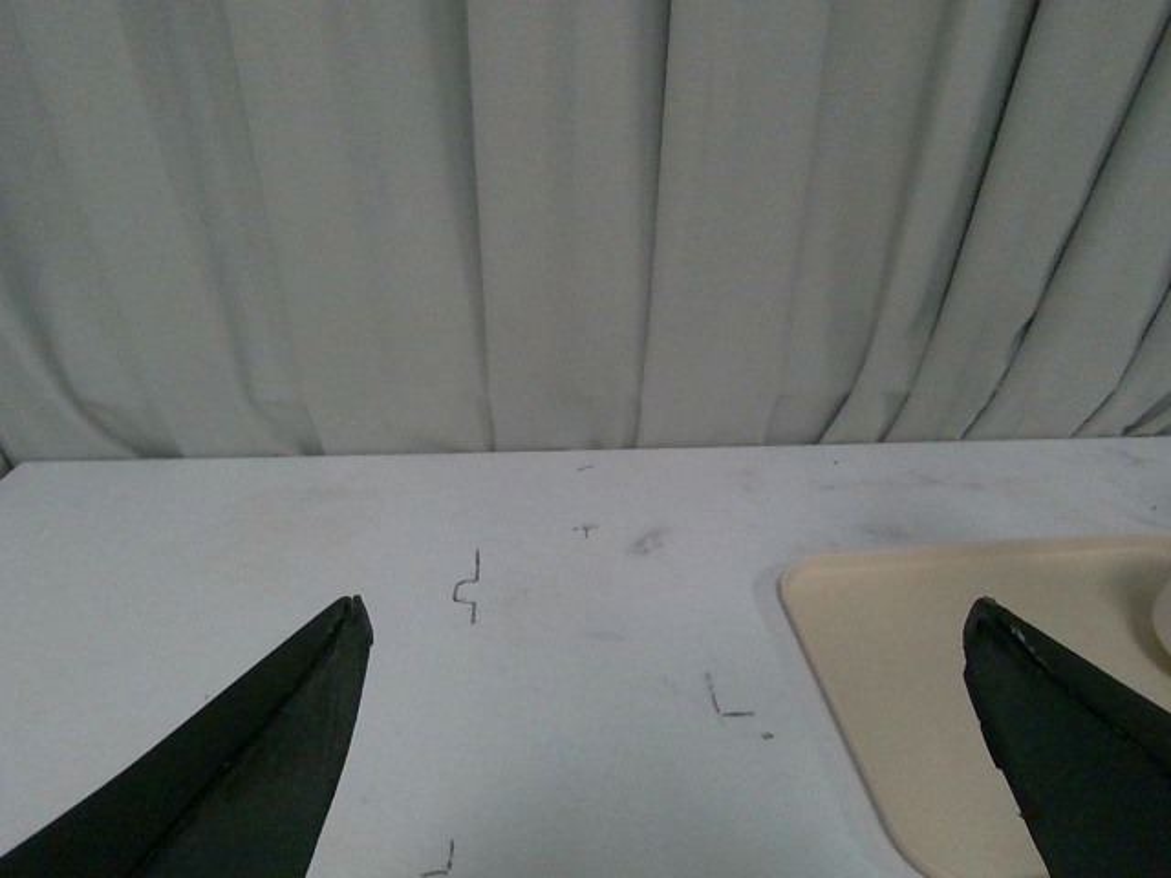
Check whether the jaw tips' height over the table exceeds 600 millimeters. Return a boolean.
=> false
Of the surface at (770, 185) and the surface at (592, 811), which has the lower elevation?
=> the surface at (592, 811)
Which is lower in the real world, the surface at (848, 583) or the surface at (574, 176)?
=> the surface at (848, 583)
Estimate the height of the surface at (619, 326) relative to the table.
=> around 124 millimeters
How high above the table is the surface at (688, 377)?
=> around 79 millimeters
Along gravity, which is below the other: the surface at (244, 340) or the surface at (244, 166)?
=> the surface at (244, 340)
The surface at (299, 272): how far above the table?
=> around 172 millimeters
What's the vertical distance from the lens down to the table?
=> around 325 millimeters
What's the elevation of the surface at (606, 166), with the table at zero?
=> around 240 millimeters
